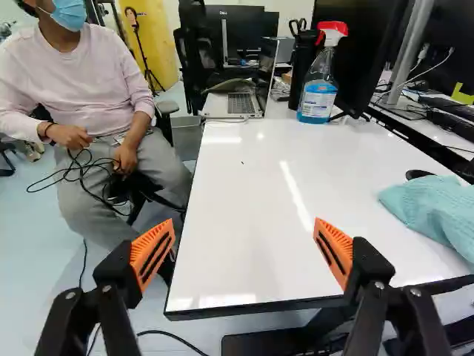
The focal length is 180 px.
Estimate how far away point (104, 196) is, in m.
0.67
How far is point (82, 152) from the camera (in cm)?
66.1
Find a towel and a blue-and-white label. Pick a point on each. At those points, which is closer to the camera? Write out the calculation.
Towel: pixel (432, 204), depth ~ 27.2 cm
Blue-and-white label: pixel (320, 96), depth ~ 54.8 cm
Comparison: 27.2 < 54.8
Closer to the camera: towel
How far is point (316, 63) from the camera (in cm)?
50.5
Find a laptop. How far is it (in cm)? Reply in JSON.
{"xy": [247, 103], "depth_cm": 71.0}
